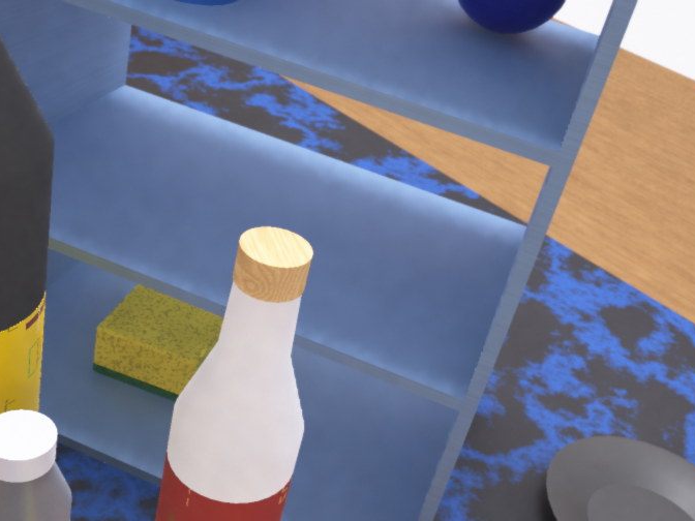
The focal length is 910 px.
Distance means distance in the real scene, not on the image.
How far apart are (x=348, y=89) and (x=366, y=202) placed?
21.3 centimetres

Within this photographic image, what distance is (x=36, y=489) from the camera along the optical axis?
1.260ft

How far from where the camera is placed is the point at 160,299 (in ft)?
2.070

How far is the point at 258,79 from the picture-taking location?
1.144 metres

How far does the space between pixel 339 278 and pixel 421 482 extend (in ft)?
0.531

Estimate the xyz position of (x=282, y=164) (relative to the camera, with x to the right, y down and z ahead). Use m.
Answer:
(-0.045, -0.066, 0.624)

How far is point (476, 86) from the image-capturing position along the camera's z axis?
42.6cm

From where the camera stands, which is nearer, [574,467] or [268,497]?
[268,497]

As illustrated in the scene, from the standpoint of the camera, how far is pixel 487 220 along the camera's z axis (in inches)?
24.50

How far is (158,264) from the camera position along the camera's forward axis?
0.489 metres

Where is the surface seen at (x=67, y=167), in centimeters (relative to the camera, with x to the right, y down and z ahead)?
(-17.2, -5.7, 55.5)

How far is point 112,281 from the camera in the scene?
0.700 m

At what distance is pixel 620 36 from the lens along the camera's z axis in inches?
13.82

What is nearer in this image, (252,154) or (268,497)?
(268,497)

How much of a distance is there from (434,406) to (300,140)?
44.6 cm

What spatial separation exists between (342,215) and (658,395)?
0.338 m

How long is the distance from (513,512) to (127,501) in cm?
24.9

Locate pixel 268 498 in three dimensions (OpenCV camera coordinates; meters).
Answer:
(-0.036, 0.107, 0.407)

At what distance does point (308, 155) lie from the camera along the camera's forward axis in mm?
646

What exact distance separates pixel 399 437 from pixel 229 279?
0.199 metres
